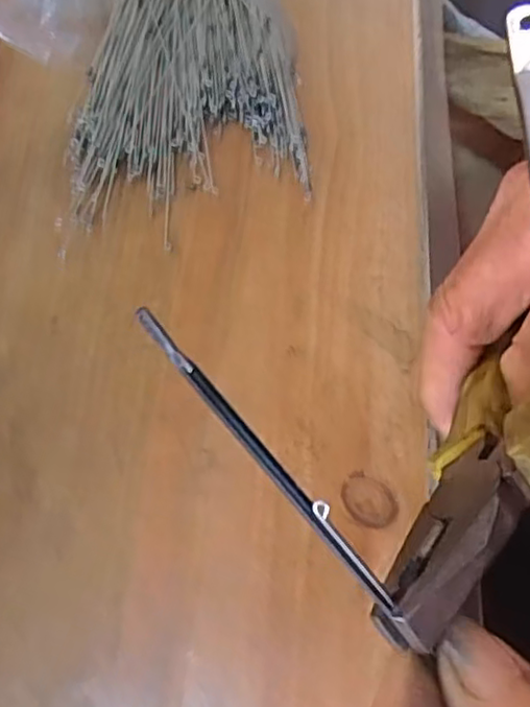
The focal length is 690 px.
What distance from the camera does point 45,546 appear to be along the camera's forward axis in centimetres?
25.8

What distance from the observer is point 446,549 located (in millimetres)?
153

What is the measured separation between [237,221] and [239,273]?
0.97 inches

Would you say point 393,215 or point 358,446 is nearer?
point 358,446

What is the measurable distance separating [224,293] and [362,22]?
0.544 ft

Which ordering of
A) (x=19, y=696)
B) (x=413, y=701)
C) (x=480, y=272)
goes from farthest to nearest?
1. (x=19, y=696)
2. (x=480, y=272)
3. (x=413, y=701)

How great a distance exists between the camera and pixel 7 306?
0.945 feet

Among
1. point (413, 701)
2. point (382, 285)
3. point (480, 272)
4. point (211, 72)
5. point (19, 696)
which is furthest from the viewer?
point (211, 72)

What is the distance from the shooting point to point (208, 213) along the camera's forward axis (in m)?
0.295

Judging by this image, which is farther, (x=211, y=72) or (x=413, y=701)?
(x=211, y=72)

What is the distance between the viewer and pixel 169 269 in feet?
0.947

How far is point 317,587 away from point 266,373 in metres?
0.078

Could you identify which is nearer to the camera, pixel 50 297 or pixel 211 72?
pixel 50 297

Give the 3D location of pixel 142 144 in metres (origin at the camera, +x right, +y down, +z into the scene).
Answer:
(-0.057, -0.097, 0.309)

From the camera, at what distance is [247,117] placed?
0.312 metres

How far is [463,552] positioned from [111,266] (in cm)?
19.4

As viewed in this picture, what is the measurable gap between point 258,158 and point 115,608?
7.55 inches

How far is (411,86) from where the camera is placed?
31.9 cm

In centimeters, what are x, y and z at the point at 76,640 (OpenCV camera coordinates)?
(-6.4, 9.6, 24.7)

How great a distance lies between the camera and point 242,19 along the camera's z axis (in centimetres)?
32.5

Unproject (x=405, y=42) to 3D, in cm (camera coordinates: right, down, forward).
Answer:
(7.1, -15.6, 32.8)

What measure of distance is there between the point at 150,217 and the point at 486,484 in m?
0.194

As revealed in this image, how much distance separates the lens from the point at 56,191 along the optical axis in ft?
0.991
